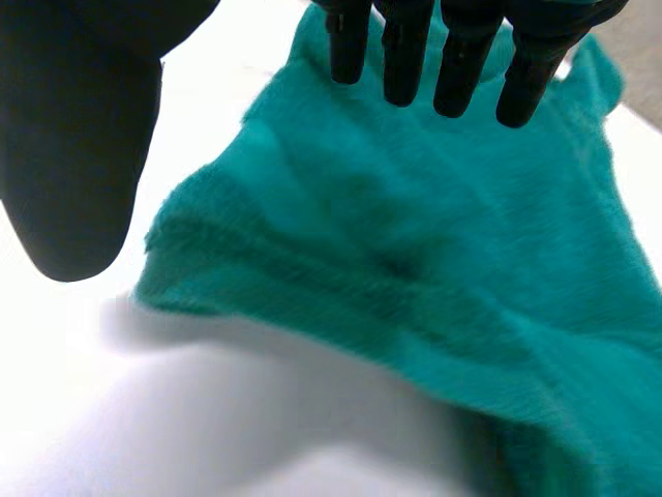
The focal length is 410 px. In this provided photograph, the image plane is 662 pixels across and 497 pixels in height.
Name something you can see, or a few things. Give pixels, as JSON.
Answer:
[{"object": "table", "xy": [208, 415]}, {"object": "green towel", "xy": [414, 260]}]

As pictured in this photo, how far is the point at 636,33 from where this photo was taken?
2.102ft
